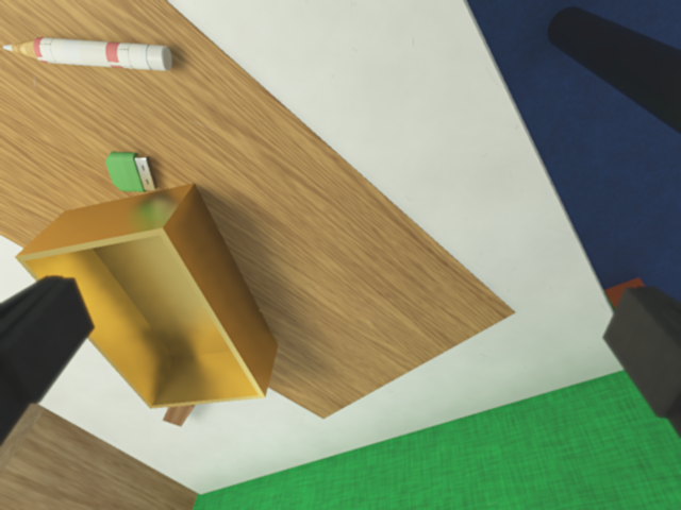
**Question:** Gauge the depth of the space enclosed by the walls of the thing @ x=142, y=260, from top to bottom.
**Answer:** 6.9 cm.

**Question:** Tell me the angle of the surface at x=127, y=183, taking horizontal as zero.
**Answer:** 0 degrees.

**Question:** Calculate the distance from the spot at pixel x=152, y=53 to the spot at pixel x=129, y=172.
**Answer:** 11.3 cm.

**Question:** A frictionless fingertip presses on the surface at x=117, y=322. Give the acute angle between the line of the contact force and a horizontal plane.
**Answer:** 0 degrees.

